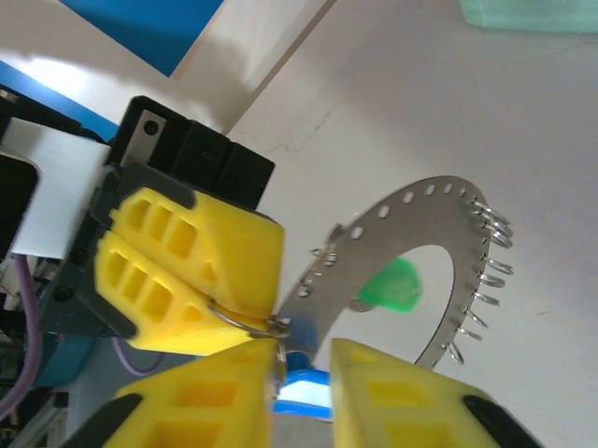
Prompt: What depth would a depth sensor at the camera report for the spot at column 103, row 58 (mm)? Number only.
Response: 570

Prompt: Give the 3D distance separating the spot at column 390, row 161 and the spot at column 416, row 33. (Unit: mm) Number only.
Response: 177

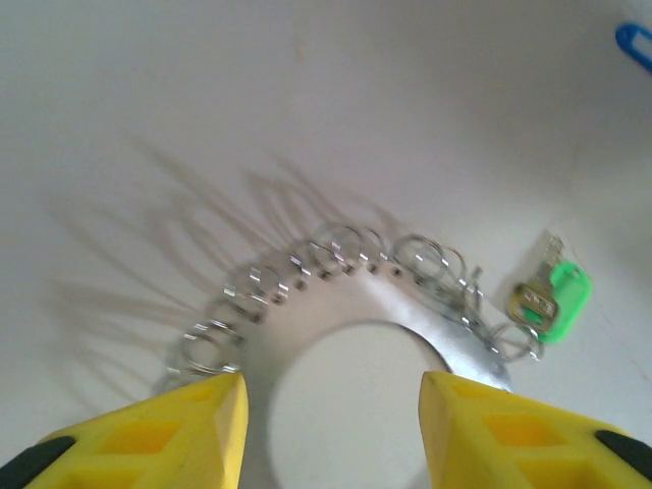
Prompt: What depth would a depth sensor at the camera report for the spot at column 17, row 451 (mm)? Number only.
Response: 139

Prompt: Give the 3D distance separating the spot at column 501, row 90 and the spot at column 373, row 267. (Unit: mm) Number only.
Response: 129

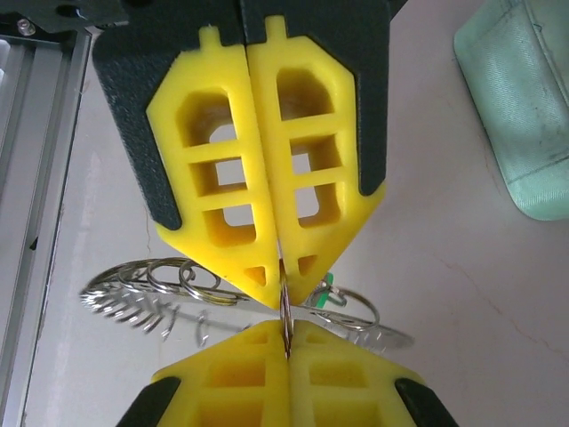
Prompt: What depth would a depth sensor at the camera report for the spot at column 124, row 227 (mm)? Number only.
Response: 284

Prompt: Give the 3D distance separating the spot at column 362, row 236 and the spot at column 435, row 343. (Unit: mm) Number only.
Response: 116

